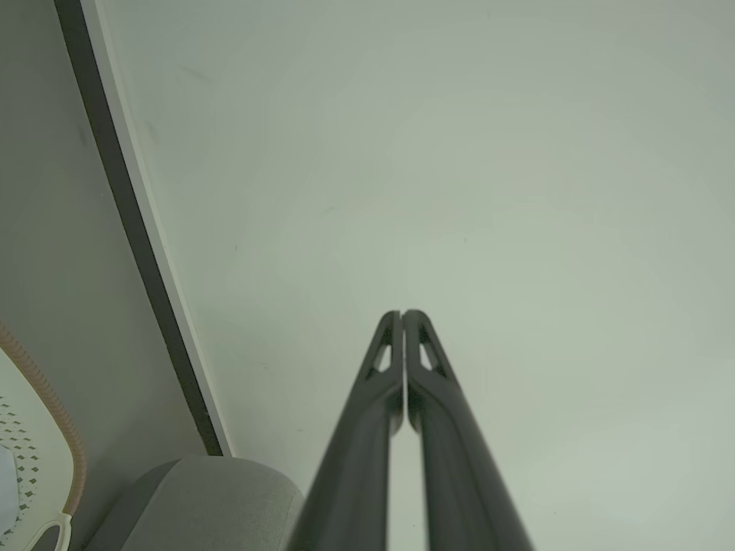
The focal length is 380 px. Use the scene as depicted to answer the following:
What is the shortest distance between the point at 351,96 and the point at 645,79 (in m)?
0.435

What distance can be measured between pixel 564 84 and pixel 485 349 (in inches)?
19.38

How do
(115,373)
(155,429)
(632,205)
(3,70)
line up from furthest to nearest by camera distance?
1. (155,429)
2. (115,373)
3. (632,205)
4. (3,70)

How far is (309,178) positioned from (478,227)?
0.299 metres

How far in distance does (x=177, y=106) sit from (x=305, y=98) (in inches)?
8.07

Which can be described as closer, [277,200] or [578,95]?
[578,95]

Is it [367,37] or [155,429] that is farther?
[155,429]

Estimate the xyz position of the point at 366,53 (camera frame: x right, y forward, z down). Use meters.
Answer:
(-0.001, 0.547, -0.321)

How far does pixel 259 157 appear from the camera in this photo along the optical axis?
0.631 metres

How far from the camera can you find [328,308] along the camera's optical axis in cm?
75.0

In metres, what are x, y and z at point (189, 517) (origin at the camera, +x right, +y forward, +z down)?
(-0.280, 0.577, 0.381)

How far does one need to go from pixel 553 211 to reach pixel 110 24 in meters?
0.740

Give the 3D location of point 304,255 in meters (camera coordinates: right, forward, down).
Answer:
(-0.115, 0.702, -0.037)

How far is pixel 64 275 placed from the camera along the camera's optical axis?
588 millimetres

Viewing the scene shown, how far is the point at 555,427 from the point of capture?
83.4cm

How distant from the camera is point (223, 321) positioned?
790mm

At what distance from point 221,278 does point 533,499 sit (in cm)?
98.6

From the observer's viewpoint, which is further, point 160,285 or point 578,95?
point 160,285

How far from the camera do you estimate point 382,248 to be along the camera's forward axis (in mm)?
681

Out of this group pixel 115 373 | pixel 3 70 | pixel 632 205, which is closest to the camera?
pixel 3 70

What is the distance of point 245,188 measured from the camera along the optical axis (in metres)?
0.657

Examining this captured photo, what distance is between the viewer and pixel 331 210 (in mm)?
658

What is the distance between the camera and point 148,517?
0.579 m
